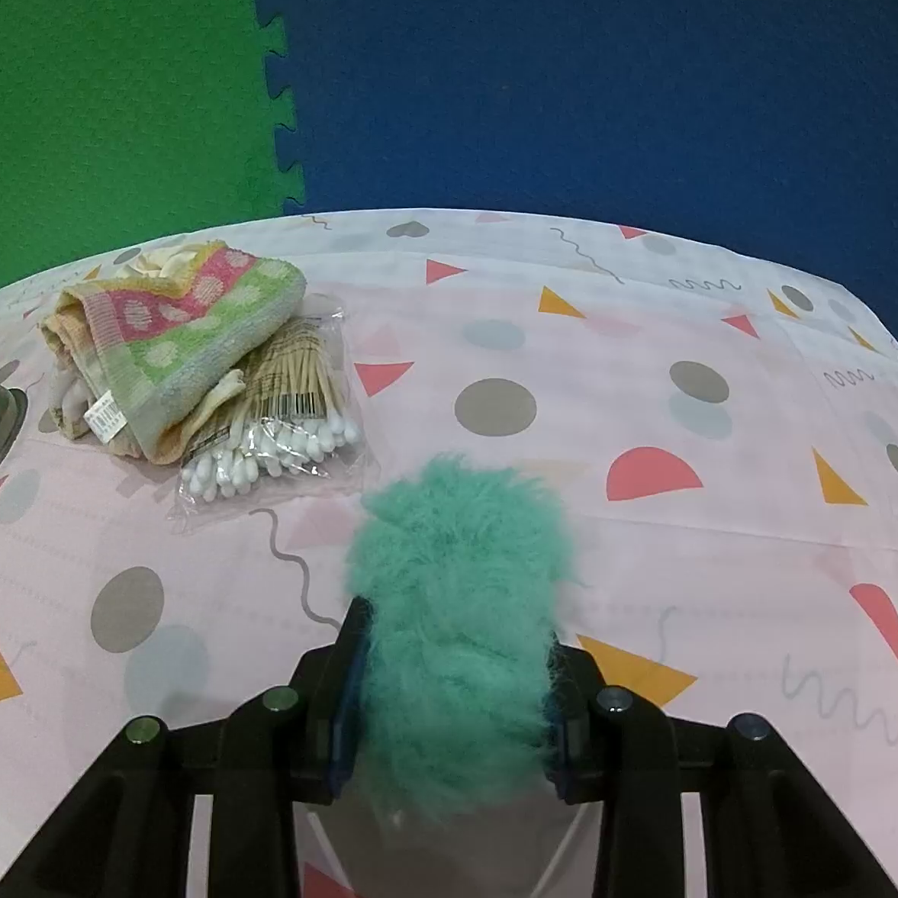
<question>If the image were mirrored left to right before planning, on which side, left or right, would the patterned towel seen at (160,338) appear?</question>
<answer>right</answer>
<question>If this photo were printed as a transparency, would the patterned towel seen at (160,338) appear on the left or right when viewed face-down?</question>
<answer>right</answer>
